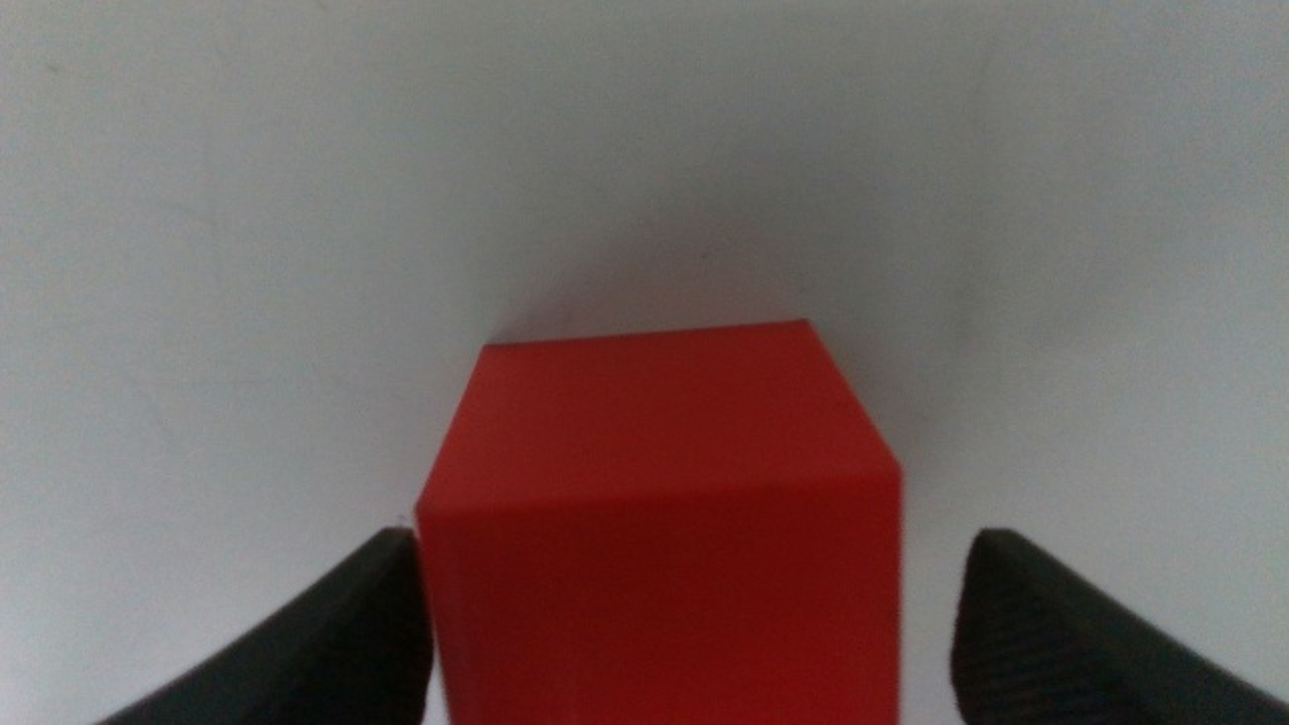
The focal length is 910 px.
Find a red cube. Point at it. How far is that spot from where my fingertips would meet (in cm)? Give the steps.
Where the fingertips would meet: at (687, 612), depth ≈ 11.9 cm
Red cube: at (659, 504), depth ≈ 9.0 cm
Ahead = object depth − fingertip depth = 9.0 − 11.9 = -2.9 cm
Right of the fingertips ≈ -0.5 cm
Down from the fingertips ≈ -1.9 cm
Straight-line distance = √(ahead² + right² + down²) = √((-2.9)² + (-0.5)² + (-1.9)²) = 3.5 cm
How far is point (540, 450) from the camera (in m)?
0.099
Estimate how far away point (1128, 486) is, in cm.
14.3
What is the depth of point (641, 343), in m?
0.130
